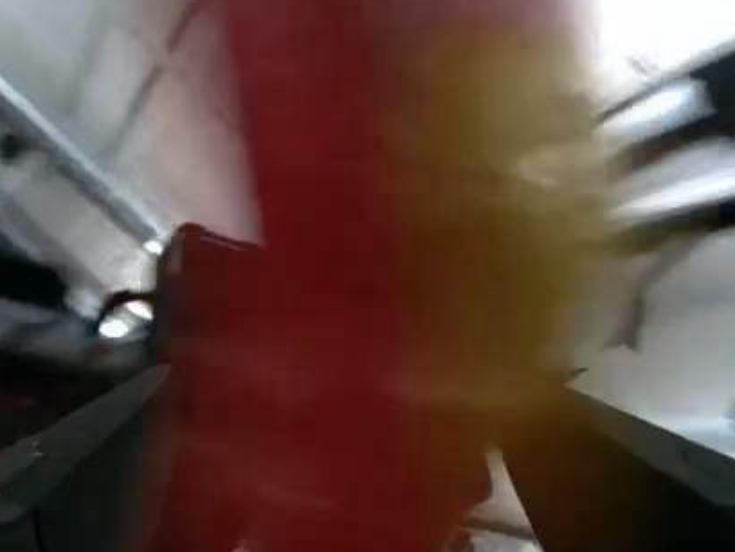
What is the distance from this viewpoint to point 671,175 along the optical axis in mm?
1192

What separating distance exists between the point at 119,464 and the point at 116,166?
3.762 meters

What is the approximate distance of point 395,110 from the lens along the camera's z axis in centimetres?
10.4

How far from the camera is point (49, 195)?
11.644 feet

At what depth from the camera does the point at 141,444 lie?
3.22 inches

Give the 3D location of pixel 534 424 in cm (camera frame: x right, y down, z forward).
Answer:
(2.6, 2.3, 9.5)

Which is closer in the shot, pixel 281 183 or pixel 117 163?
pixel 281 183

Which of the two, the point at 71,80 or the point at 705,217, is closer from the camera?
the point at 705,217

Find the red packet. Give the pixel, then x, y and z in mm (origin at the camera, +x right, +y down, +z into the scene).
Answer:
[395,271], at (5, -1, 104)

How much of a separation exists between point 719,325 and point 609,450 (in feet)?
7.384

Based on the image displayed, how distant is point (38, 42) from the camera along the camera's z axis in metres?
3.141

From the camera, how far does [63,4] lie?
9.488 ft

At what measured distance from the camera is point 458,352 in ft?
0.344

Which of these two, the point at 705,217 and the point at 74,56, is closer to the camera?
the point at 705,217

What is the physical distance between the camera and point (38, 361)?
0.491 feet

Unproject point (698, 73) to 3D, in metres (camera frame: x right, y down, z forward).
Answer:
(0.554, -0.343, 1.074)

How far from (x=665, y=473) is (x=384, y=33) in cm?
7.9
